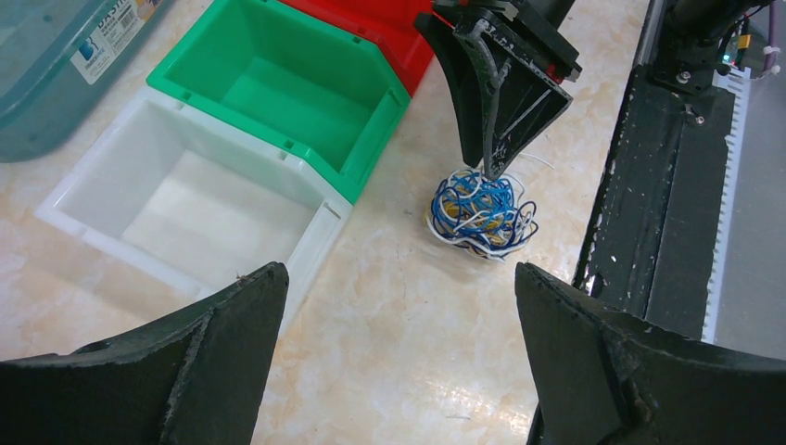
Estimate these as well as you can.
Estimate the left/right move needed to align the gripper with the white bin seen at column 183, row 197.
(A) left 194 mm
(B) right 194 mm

A

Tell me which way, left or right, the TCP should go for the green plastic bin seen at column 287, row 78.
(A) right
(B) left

B

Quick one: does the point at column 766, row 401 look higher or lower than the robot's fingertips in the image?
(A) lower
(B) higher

A

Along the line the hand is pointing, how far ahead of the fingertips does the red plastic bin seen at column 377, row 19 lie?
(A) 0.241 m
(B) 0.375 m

B

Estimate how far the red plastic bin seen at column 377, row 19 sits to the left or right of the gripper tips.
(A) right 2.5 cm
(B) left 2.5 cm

B

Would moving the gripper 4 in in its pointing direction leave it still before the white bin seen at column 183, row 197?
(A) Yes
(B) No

A

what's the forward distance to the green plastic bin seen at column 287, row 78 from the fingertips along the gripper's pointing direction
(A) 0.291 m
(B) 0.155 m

A

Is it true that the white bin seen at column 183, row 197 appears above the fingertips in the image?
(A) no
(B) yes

B

